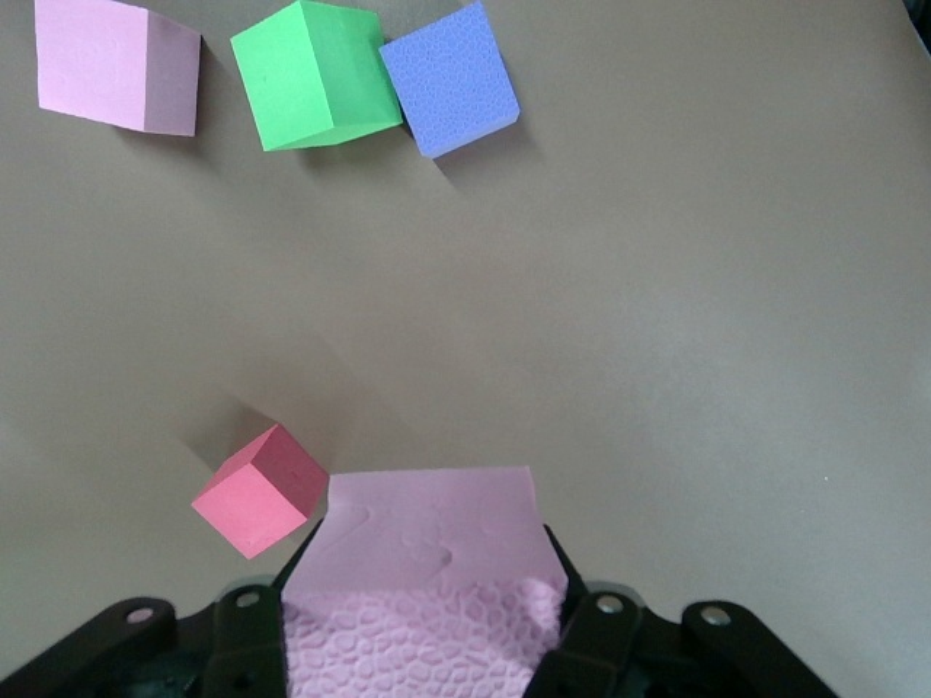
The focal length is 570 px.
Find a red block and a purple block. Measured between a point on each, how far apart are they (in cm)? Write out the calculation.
Red block: pixel (259, 490), depth ≈ 38.9 cm
Purple block: pixel (451, 93), depth ≈ 30.9 cm
Gap across the image ≈ 27.4 cm
Depth gap = 38.9 - 30.9 = 8.0 cm
Total distance = √(gap across the image² + depth gap²) = √(27.4² + 8.0²) = 28.5 cm
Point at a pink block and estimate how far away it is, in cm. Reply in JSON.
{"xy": [422, 531], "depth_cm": 14.4}
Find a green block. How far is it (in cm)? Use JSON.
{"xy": [313, 73], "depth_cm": 29.0}
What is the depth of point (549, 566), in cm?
12.6
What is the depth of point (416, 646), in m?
0.121
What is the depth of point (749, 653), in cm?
9.7
